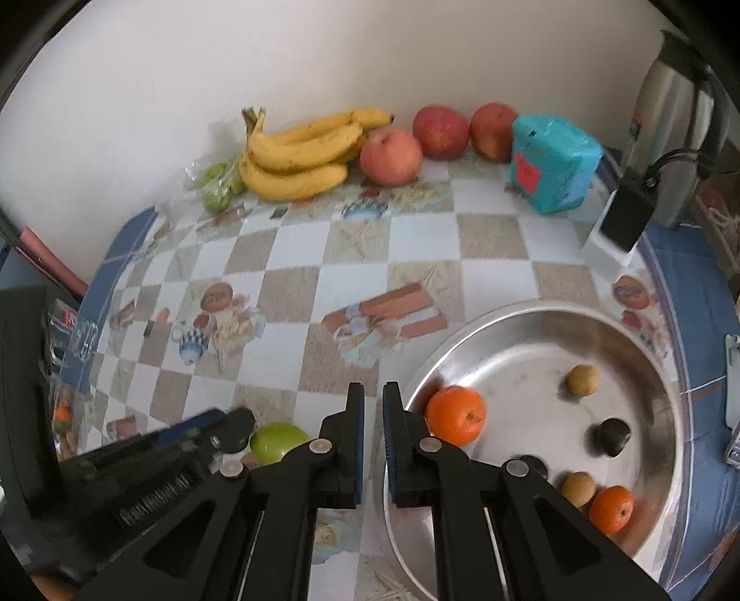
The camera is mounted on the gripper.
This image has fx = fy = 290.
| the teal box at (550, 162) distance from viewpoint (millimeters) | 188 |
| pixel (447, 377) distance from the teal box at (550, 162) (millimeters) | 211 |
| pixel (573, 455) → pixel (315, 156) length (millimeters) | 382 |
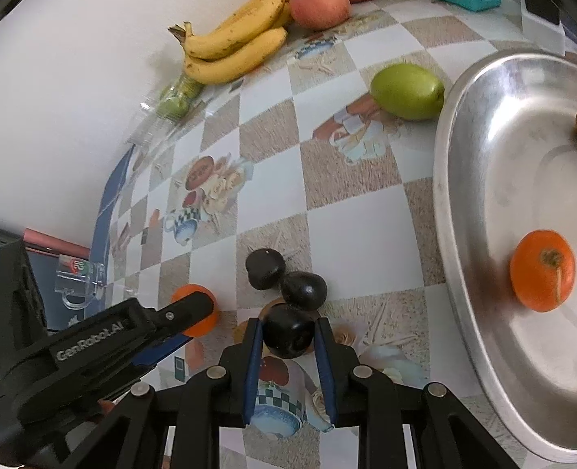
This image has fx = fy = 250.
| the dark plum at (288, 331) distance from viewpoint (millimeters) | 112 |
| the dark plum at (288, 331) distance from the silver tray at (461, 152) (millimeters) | 123 |
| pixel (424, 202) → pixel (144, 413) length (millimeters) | 156 |
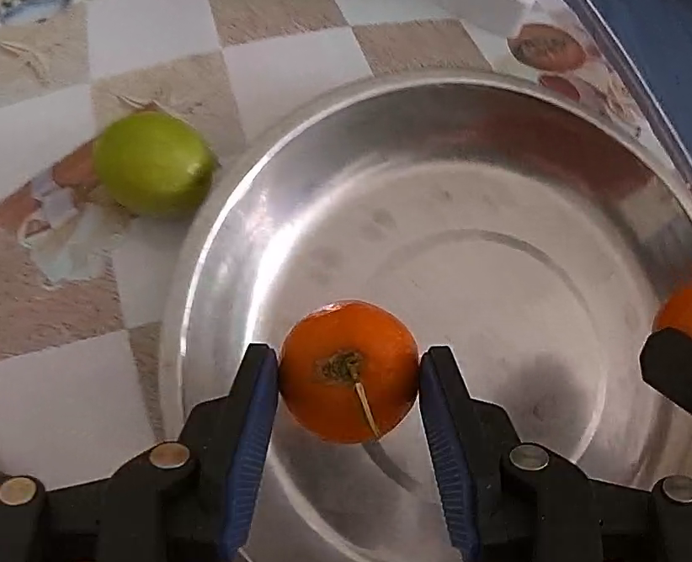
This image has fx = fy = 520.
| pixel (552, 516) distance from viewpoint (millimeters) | 68 |
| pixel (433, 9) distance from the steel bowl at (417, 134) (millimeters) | 100 |
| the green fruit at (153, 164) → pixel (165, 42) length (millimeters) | 94 |
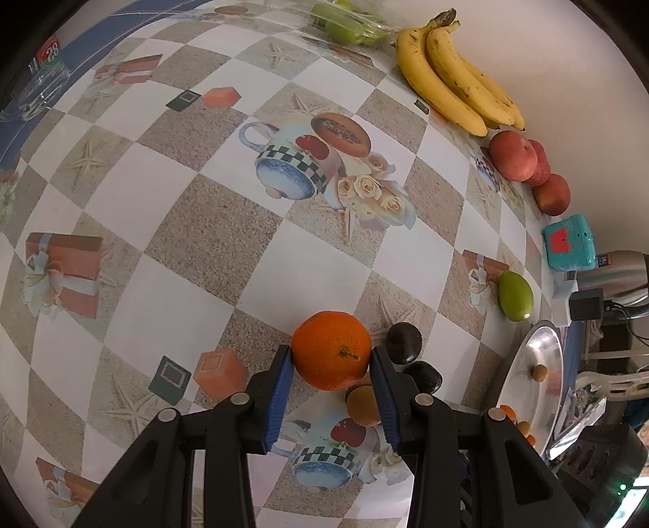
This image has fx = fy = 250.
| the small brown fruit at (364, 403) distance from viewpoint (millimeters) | 131 |
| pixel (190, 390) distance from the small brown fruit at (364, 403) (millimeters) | 99 |
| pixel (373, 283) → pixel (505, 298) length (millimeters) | 146 |
